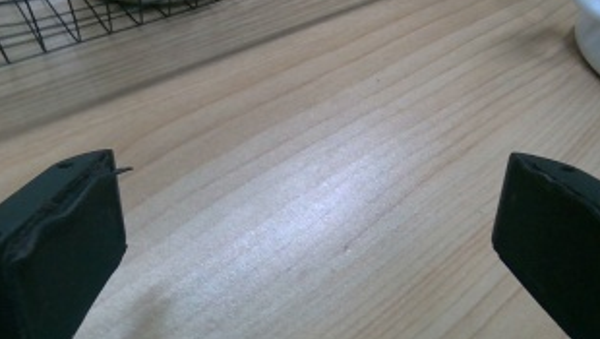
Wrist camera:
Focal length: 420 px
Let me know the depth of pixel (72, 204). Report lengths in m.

0.066

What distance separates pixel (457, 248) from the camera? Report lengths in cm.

15.0

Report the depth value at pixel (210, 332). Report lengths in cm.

11.9

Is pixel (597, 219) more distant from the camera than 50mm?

Yes.

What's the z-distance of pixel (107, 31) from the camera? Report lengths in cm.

17.6

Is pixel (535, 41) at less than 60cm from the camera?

Yes.

